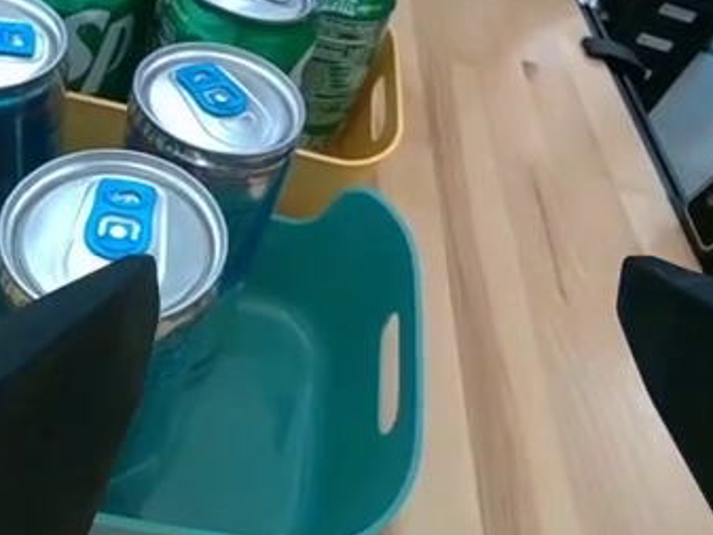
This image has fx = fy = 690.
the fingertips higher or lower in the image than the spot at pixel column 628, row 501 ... higher
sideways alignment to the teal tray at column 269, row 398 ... 0.04 m to the left
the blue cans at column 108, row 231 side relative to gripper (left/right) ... left
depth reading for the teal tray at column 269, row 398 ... 0.30 m
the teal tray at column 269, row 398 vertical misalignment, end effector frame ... 0.14 m down
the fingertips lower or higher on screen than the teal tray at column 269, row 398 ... higher
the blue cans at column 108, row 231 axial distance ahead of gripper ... 0.05 m
